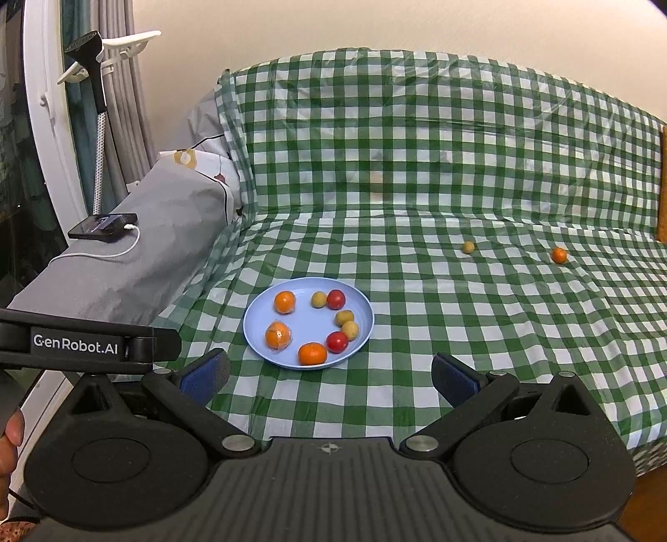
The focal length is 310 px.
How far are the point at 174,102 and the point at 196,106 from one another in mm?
296

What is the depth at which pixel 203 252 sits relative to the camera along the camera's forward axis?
24.27 inches

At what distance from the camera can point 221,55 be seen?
0.780 meters

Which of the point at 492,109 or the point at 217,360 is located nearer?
the point at 217,360

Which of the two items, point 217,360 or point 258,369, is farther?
point 258,369

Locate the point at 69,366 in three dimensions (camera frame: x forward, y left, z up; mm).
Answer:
(87, 103, -35)

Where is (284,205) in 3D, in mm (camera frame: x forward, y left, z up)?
(808, 122, 196)

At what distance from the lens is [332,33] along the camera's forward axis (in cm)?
71.3

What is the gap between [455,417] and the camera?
0.217 ft

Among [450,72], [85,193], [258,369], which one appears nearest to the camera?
[258,369]

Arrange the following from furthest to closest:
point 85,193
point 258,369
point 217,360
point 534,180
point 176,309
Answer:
point 85,193
point 534,180
point 176,309
point 258,369
point 217,360

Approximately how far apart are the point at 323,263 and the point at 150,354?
505 mm

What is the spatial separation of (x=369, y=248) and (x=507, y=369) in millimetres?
373

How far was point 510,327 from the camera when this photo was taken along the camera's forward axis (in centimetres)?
44.3

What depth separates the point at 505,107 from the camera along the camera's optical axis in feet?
2.049

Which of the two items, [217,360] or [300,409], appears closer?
[217,360]

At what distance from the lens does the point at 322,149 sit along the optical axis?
2.431 feet

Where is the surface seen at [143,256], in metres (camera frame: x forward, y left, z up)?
(0.443, 0.307, 0.037)

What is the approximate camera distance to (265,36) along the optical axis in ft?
2.411

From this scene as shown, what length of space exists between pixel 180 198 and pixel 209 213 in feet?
0.283

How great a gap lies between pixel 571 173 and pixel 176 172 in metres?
1.024

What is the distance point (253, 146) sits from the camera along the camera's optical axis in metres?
0.743

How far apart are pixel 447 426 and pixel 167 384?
0.077 m
